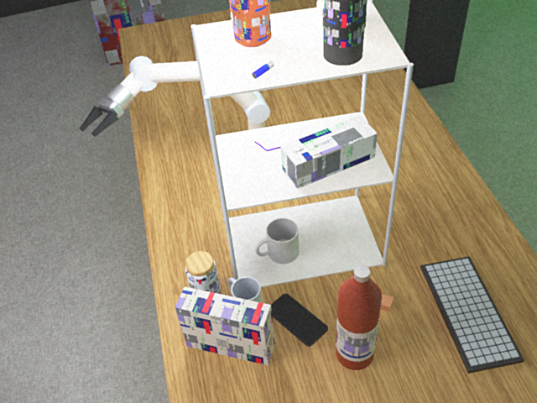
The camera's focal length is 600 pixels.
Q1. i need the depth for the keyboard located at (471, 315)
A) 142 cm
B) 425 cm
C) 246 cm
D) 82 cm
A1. A) 142 cm

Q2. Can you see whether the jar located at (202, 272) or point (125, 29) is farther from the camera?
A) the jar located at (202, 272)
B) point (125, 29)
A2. B) point (125, 29)

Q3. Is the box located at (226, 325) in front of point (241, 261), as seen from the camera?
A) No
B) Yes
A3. B) Yes

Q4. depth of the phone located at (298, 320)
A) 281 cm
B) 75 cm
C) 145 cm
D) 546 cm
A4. C) 145 cm

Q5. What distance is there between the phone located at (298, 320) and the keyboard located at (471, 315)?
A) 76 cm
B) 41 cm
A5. B) 41 cm

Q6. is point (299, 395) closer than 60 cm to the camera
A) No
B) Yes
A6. A) No

